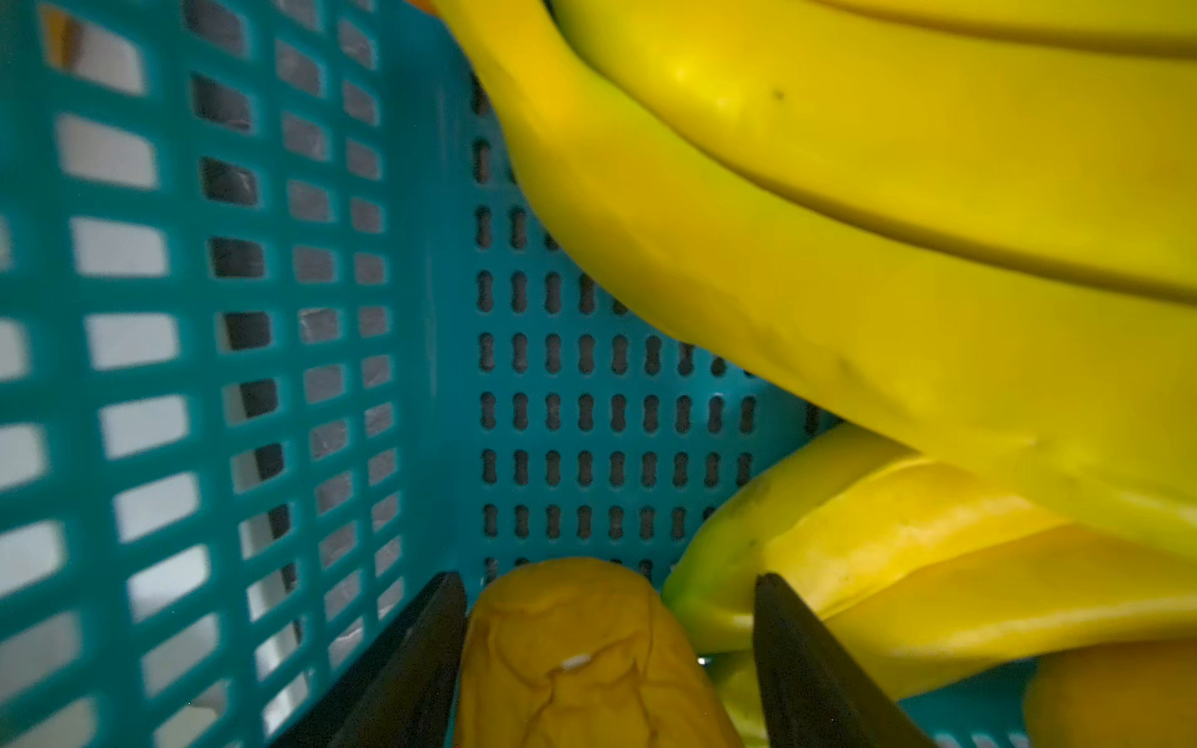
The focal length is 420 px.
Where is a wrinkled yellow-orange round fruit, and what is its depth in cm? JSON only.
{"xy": [580, 663], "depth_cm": 7.6}
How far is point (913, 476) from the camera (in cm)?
9.3
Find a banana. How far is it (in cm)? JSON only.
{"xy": [949, 164], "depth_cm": 6.7}
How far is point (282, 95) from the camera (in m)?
0.075
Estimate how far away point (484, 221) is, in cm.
11.0
